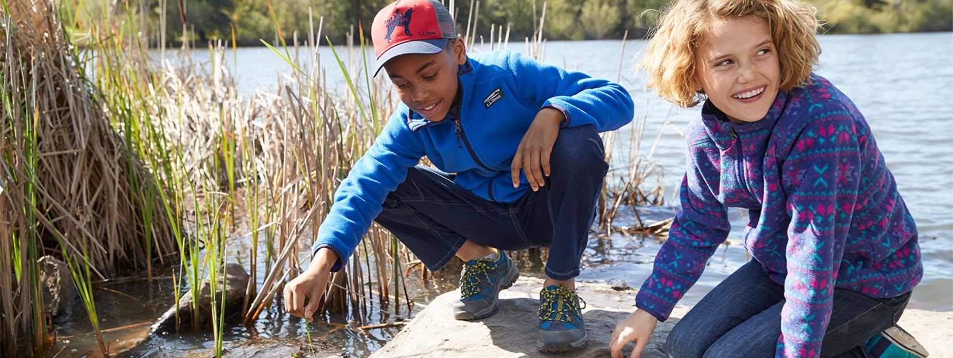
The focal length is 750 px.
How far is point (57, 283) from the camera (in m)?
2.915
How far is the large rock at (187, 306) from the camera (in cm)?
277.3
